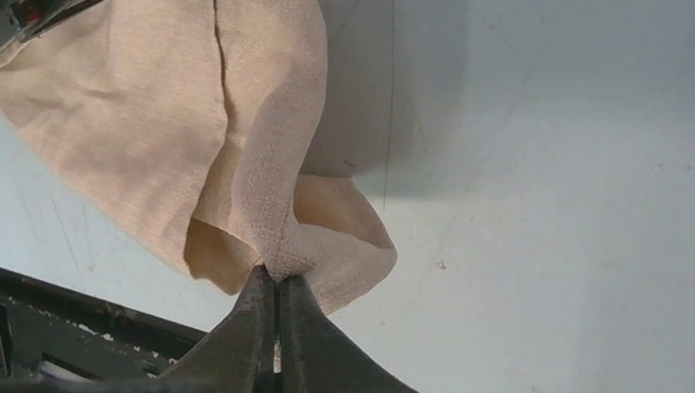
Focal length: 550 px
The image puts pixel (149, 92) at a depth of 292 millimetres.
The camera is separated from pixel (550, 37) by 213 millimetres.
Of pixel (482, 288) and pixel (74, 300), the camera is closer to pixel (482, 288).
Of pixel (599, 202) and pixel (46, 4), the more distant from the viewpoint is pixel (599, 202).
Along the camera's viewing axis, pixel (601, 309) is 226 millimetres out.
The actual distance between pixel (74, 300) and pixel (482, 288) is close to 311 millimetres.
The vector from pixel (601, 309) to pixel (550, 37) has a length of 107 millimetres.
